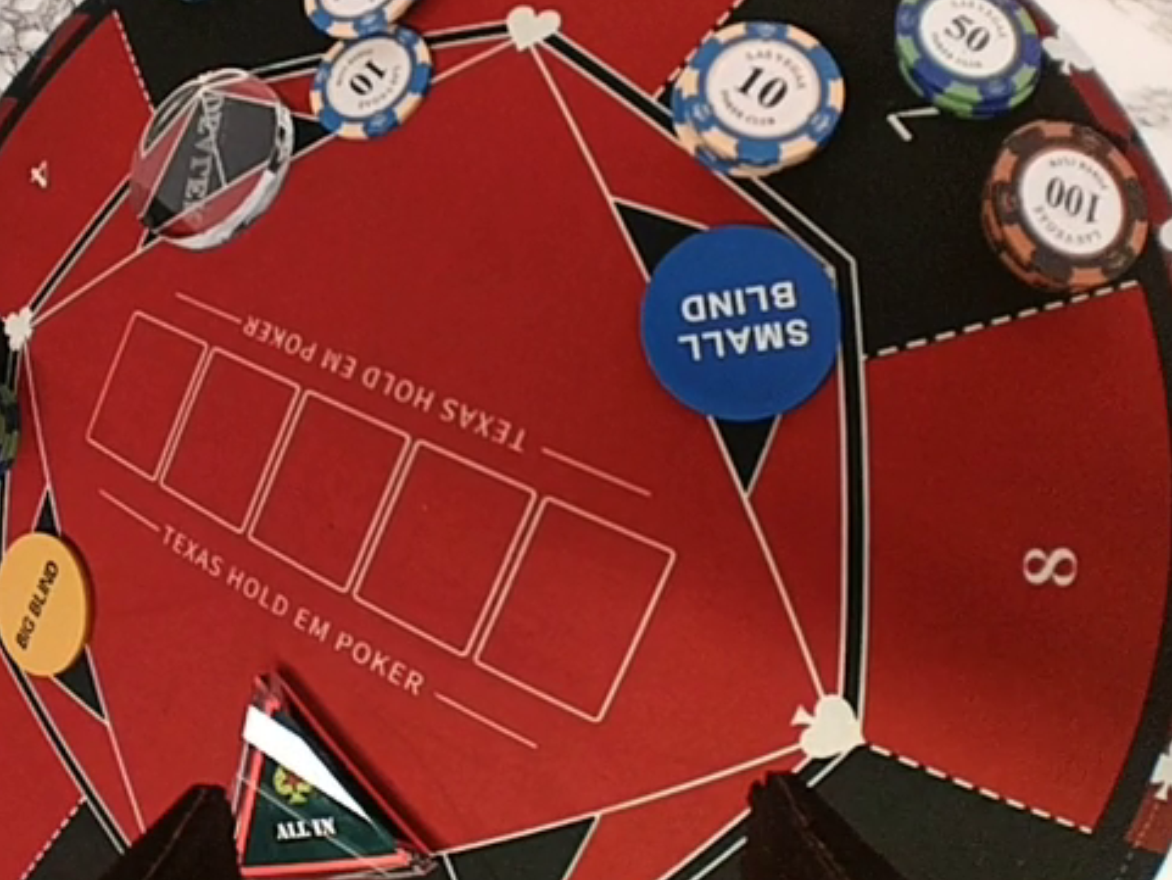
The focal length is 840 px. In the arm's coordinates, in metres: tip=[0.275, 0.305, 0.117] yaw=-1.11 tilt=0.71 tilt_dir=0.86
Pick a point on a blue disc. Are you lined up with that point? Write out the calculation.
Blue disc: pixel (739, 318)
Where the gripper would land, going straight down: (632, 698)
Error right in the picture ~ 0.031 m
Error up in the picture ~ 0.089 m
Picture right, in the arm's axes = (cos(yaw), sin(yaw)) = (cos(-1.11), sin(-1.11)) = (0.445, -0.896)
Picture up, in the arm's axes = (-sin(yaw), cos(yaw)) = (0.896, 0.445)
Move = error right * picture right + error up * picture up = 0.031 * (0.445, -0.896) + 0.089 * (0.896, 0.445) = (0.094, 0.012) m
New position = tip + move = (0.275, 0.305) + (0.094, 0.012) = (0.369, 0.317) m
Length of the move = sqrt(0.094**2 + 0.012**2) = 0.095 m
Lined up (within 0.02 m)? 0.095 >= 0.02, so no
